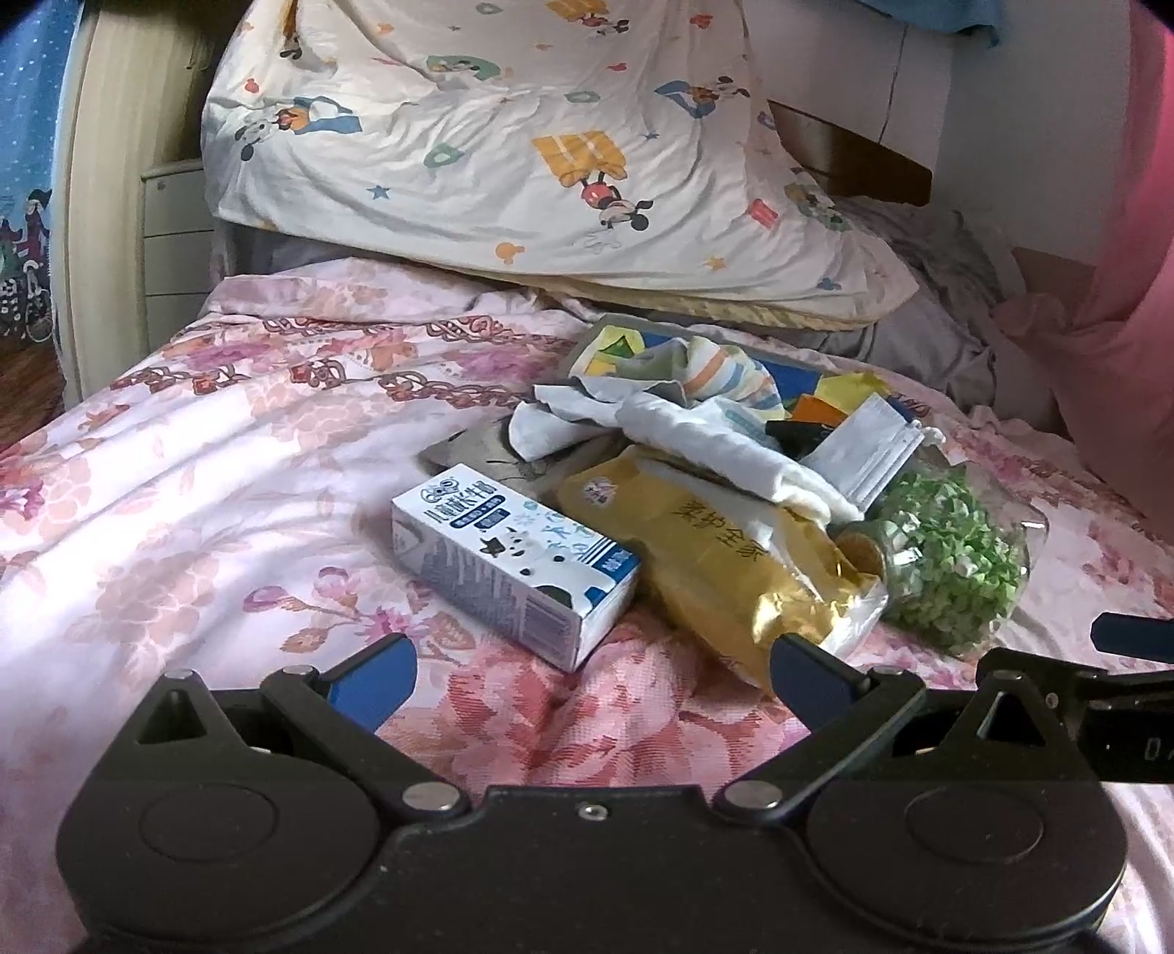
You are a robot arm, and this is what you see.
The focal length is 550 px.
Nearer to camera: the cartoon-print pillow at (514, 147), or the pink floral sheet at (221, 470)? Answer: The pink floral sheet.
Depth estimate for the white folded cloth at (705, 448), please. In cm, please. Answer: 25.9 cm.
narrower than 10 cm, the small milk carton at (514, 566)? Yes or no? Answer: Yes.
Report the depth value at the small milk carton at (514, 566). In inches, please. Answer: 9.0 in.
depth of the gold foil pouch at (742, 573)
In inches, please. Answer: 8.9 in.
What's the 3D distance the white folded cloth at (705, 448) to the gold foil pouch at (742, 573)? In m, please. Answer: 0.066 m.
